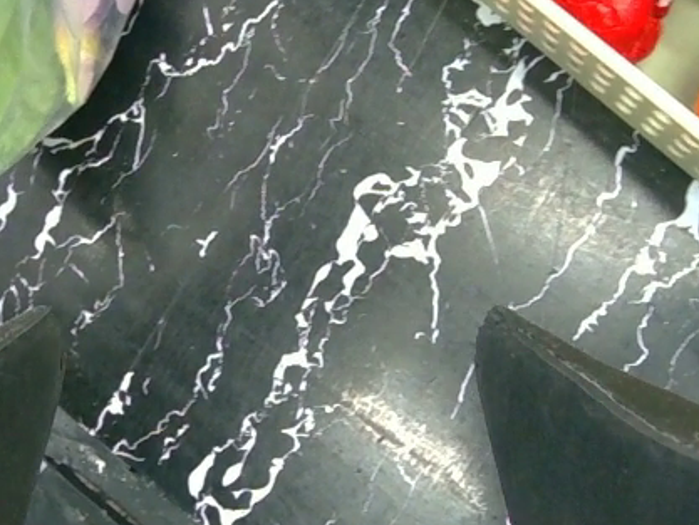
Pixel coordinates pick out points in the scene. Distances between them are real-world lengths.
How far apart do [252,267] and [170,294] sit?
51 millimetres

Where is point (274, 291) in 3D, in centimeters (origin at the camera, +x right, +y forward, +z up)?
(-4.2, 39.4, -1.5)

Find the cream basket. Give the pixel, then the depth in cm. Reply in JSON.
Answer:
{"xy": [570, 37], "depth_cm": 30.4}

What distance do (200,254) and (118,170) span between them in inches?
2.85

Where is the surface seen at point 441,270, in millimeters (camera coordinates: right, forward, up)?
(46, 377, -4)

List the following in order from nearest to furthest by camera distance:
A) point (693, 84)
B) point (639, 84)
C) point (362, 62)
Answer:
point (639, 84)
point (693, 84)
point (362, 62)

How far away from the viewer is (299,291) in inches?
15.42

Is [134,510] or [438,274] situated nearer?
[438,274]

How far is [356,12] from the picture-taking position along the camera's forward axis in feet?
1.272

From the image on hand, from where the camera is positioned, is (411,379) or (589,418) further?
(411,379)

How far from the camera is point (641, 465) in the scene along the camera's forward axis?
0.282 ft

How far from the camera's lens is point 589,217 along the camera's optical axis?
14.34 inches

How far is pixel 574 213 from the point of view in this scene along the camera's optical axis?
14.39 inches

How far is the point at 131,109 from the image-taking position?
413 millimetres

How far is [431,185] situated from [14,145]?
204 mm

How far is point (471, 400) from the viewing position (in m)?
0.373

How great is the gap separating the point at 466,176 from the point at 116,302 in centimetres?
20.9

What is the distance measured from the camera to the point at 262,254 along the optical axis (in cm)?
39.6
